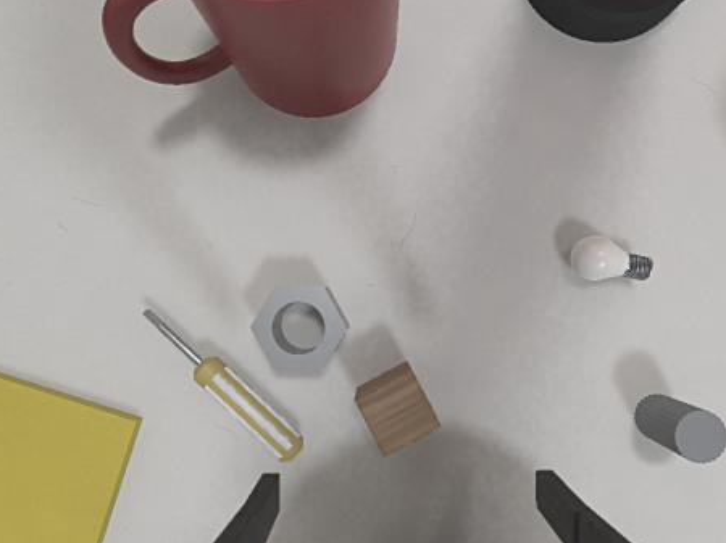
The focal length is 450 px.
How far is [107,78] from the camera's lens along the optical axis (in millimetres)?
235

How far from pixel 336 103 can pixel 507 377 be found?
15.8 cm

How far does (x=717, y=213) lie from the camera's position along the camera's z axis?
0.724 ft

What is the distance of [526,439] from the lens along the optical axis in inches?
8.64

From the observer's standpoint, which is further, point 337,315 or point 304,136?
point 304,136

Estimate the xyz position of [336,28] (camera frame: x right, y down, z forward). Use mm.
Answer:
(-9, -85, 159)

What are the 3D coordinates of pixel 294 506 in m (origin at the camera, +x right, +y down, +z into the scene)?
(-0.034, 0.117, 0.222)

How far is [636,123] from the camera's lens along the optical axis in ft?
0.736

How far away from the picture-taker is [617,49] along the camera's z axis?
22.6cm

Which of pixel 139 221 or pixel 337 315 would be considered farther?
pixel 139 221

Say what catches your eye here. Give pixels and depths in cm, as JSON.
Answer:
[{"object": "cube", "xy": [396, 408], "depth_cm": 19.5}, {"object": "nut", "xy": [275, 334], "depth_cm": 21.0}, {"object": "tile", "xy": [37, 479], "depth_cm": 22.1}, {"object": "screwdriver", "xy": [237, 398], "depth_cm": 21.0}, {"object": "cap", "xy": [681, 427], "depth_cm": 18.7}, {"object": "bulb", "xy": [607, 260], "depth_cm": 20.1}]

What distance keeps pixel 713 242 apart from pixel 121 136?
0.995ft

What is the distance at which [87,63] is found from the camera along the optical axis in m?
0.236

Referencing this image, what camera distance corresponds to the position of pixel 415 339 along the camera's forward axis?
0.224 m

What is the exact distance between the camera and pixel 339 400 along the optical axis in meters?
0.224

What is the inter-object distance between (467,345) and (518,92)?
5.15 inches

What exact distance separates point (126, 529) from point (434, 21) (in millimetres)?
298
